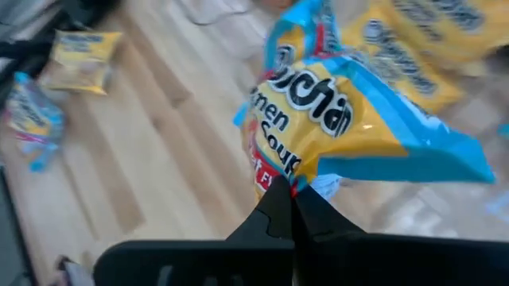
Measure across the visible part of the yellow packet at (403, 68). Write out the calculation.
Physical size ≈ 12.6 cm
Edges: (356, 19), (441, 108)
Size in the image = √((441 − 356)² + (108 − 19)²) = 123 px
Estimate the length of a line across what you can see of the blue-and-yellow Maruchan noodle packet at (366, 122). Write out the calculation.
Physical size ≈ 4.0 cm
Edges: (363, 65), (369, 179)
Size in the image = √((369 − 363)² + (179 − 65)²) = 114 px
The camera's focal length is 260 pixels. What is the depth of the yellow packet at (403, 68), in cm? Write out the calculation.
Distance = focal length × physical size ÷ size in the image = 260 × 12.6 ÷ 123 = 26.6 cm
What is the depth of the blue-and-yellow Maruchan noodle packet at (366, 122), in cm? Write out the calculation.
Distance = focal length × physical size ÷ size in the image = 260 × 4.0 ÷ 114 = 9.1 cm
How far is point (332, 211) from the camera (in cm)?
7.2
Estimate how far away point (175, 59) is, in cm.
43.6
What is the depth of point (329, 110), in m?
0.088
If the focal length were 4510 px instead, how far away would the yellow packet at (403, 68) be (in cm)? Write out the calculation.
Distance = focal length × physical size ÷ size in the image = 4510 × 12.6 ÷ 123 = 462.0 cm
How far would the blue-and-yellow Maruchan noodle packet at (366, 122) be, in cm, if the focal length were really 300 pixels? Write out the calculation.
Distance = focal length × physical size ÷ size in the image = 300 × 4.0 ÷ 114 = 10.5 cm
